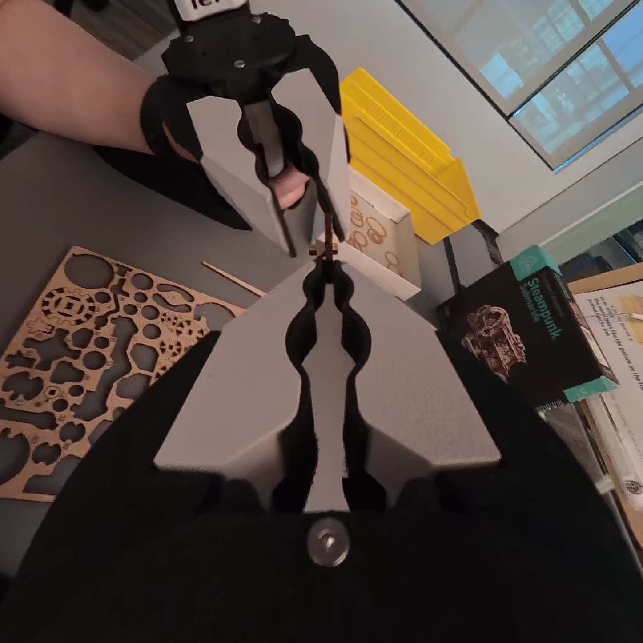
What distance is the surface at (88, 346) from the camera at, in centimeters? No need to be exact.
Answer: Estimated at 25 centimeters.
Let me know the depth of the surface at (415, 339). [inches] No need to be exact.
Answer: 4 inches from the camera.
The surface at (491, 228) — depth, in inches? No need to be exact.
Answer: I'd say 140 inches.
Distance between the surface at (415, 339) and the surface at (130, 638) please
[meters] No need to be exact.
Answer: Estimated: 0.07 meters.
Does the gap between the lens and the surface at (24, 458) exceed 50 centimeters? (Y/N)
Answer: N
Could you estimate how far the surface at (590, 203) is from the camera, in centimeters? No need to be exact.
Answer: Maybe 287 centimeters.
